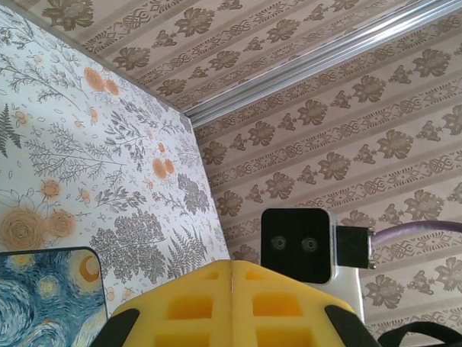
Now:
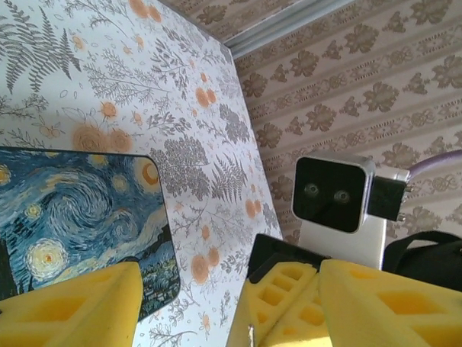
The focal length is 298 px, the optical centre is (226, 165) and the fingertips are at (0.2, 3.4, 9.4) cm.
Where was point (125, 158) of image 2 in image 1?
[58, 253]
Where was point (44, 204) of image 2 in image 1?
out of view
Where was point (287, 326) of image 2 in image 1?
out of view
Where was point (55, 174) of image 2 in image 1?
out of view
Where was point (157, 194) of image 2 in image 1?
[97, 293]
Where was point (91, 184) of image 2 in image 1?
[7, 295]
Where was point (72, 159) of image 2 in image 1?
out of view
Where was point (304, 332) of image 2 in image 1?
out of view
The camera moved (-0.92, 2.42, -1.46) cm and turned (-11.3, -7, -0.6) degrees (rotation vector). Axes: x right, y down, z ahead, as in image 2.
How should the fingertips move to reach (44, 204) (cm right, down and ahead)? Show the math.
Match in image 1: out of view, so can't triangulate
Depth ≈ 18.0 cm
Right of the camera = (x - centre x) × depth / focal length = (44 - 226) × 18.0 / 298 = -11.0 cm
Down from the camera = (y - centre y) × depth / focal length = (204 - 165) × 18.0 / 298 = 2.4 cm
From the fingertips = (right, down, depth) - fingertips = (-11.0, 2.4, 18.0) - (0.2, 3.4, 9.4) = (-11.2, -1.0, 8.6) cm
Between the fingers? no
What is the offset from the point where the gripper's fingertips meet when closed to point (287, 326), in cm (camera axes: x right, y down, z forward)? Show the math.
Match in image 1: out of view, so can't triangulate
Depth ≈ 11.9 cm
Right of the camera = (x - centre x) × depth / focal length = (287 - 226) × 11.9 / 298 = 2.4 cm
Down from the camera = (y - centre y) × depth / focal length = (326 - 165) × 11.9 / 298 = 6.4 cm
From the fingertips = (right, down, depth) - fingertips = (2.4, 6.4, 11.9) - (0.2, 3.4, 9.4) = (2.2, 3.0, 2.5) cm
Between the fingers? no
